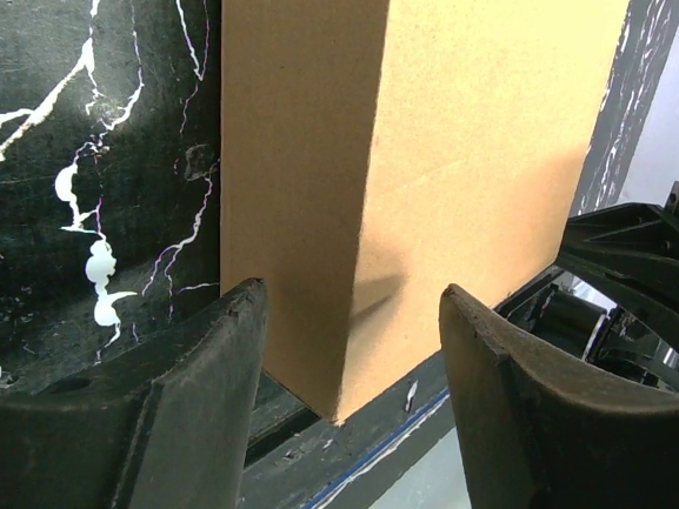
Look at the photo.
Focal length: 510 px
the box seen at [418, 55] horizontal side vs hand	right
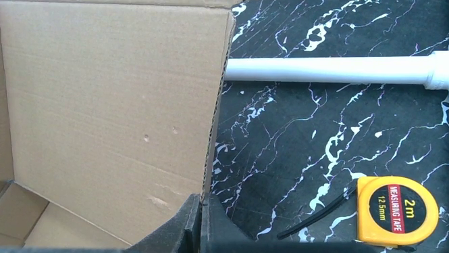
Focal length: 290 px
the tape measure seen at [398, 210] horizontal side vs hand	right
